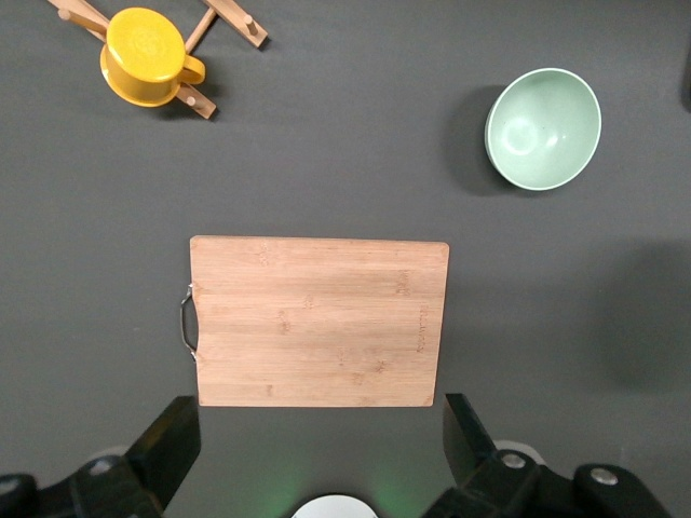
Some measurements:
What's the depth to the spot at pixel [260, 317]?
55.3 centimetres
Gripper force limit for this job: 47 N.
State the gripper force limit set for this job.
The gripper force limit is 47 N.
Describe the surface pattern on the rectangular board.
Light wood grain with small darker flecks
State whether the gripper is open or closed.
Open
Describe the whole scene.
A rectangular wooden board with a metal handle lies in the middle of a dark grey surface. A yellow mug hangs on or rests against a wooden peg rack at the top left, and a pale green bowl sits at the top right. Two black gripper fingers reach in from the bottom edge.
